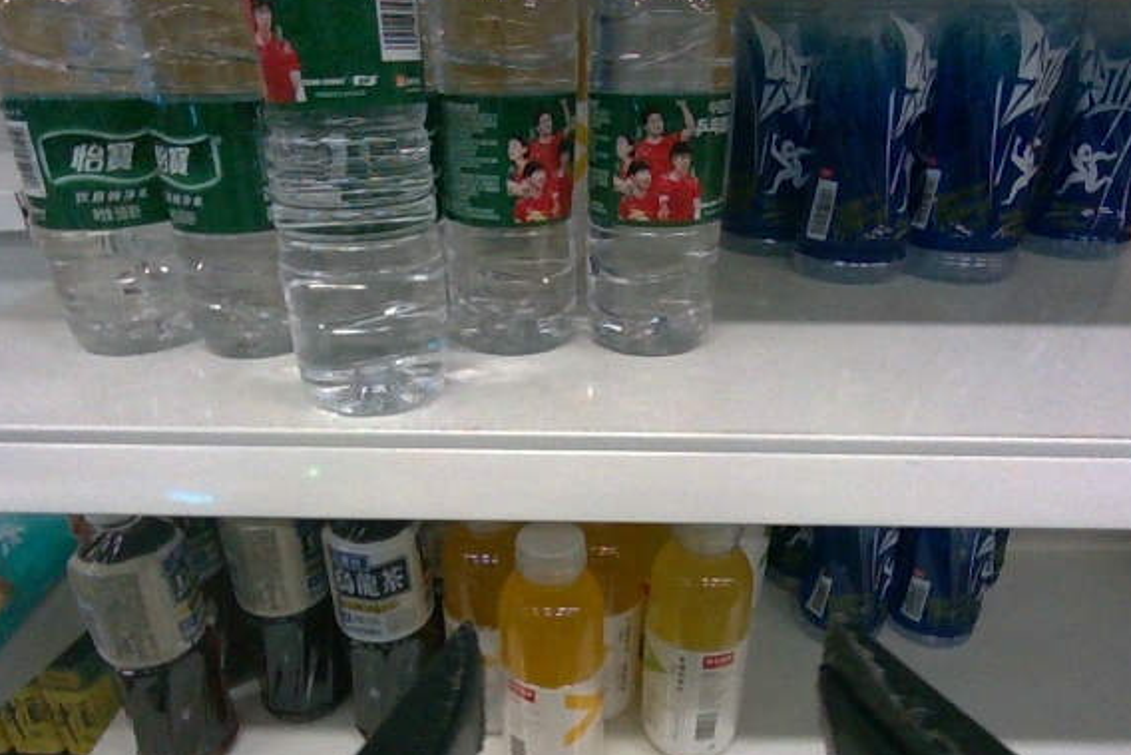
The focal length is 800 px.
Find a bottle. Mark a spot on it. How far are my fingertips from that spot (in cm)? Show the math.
Where the fingertips would meet: at (640, 649), depth: about 10.1 cm
Bottle: at (699, 588), depth: about 47.6 cm
Forward = object depth - fingertip depth = 47.6 - 10.1 = 37.5 cm
Right of the fingertips: about 6.9 cm
Down from the fingertips: about 4.8 cm
Straight-line distance = sqrt(forward^2 + right^2 + down^2) = sqrt(37.5^2 + 6.9^2 + 4.8^2) = 38.4 cm
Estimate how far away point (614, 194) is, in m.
0.351
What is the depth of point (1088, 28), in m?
0.491
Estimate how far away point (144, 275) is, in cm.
37.6
